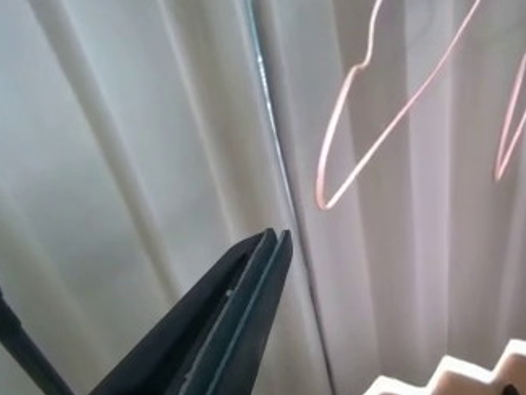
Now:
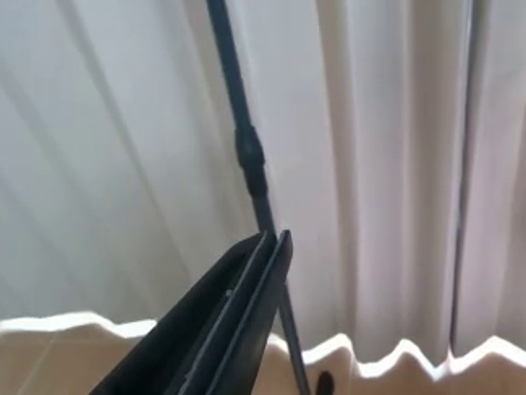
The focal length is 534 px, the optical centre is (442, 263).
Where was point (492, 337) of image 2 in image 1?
[379, 377]
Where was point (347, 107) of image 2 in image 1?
[136, 182]
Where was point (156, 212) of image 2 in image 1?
out of view
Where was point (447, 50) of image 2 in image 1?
[240, 103]
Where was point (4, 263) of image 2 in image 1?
out of view
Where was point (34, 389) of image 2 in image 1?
out of view
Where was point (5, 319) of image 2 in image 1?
out of view
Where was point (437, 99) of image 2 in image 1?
[245, 157]
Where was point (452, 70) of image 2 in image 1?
[252, 124]
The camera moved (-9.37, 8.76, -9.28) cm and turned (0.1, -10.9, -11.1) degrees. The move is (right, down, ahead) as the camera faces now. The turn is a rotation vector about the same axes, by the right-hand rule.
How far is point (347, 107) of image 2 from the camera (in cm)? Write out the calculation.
In image 1: (136, 182)
Lens distortion: small
Corrected for the turn = (136, 182) rotated by (-0.1, 10.9, 11.1) degrees = (277, 146)
Disparity in x = 277 - 347 = -70 px
Pixels from centre = 277 - 442 = -165 px
Depth = (focal length × move right - pixels from centre × move ahead) / disparity = (534 × (-9.37) - (-165) × (-9.28)) / (-70) = (-5003.58 - 1531.2) / (-70) = -6534.78 / (-70) = 93.4 cm
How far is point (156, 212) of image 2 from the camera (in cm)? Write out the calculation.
In image 1: out of view, so can't triangulate
Depth ≈ 110.9 cm
